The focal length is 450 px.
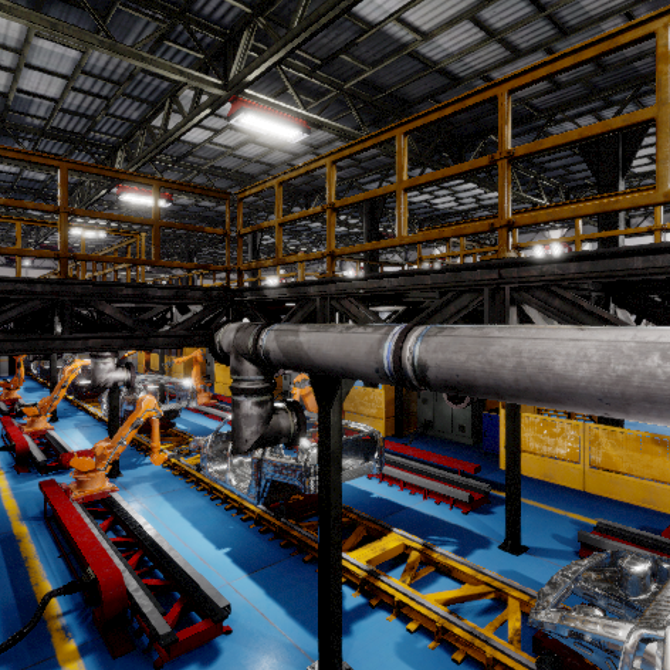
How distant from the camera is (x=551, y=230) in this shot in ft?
86.3

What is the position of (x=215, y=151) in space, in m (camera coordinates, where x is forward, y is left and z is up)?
(14.52, 3.85, 5.96)

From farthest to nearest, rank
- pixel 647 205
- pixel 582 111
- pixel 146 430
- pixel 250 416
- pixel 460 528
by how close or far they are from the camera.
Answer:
1. pixel 146 430
2. pixel 582 111
3. pixel 460 528
4. pixel 250 416
5. pixel 647 205

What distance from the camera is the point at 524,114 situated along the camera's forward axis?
11.7m

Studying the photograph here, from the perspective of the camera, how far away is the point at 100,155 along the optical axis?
583 inches

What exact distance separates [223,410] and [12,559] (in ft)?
34.2

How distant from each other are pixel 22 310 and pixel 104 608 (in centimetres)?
358

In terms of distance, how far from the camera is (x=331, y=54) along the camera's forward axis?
29.8 ft

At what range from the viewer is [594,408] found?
2377mm

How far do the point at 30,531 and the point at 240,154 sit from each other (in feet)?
38.3

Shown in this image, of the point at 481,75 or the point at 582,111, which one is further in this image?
the point at 582,111

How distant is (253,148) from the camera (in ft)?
46.8

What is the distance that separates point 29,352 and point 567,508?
9.45 metres

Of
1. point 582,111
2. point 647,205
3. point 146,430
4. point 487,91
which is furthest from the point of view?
point 146,430

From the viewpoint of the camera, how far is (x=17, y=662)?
5190mm

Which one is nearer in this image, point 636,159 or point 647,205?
point 647,205

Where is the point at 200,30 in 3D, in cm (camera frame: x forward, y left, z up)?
(811, 243, 555)

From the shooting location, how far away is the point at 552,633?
463 centimetres

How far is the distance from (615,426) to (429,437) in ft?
18.1

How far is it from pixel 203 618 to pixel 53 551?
3523 mm

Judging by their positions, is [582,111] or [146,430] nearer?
[582,111]

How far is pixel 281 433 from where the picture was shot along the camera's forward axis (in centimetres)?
538

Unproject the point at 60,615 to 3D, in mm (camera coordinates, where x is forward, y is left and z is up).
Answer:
(5979, 3480, -3547)
